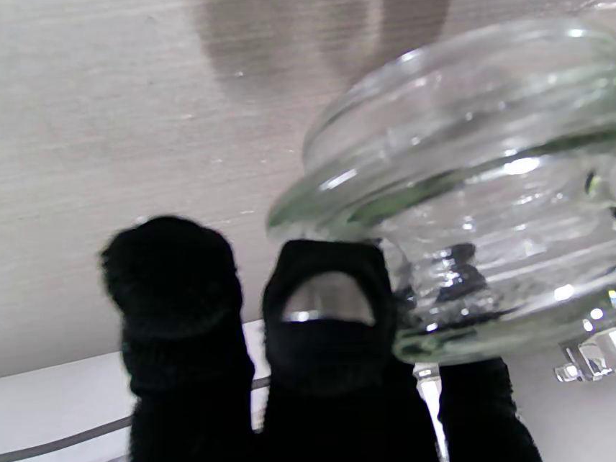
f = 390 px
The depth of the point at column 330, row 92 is 5.5 inches.
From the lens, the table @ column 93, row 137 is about 5.6 inches away.
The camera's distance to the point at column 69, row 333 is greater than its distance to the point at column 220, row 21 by 10.3 inches.
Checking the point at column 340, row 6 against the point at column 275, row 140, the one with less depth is the point at column 340, row 6.
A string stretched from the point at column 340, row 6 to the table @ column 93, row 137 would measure 3.6 inches.
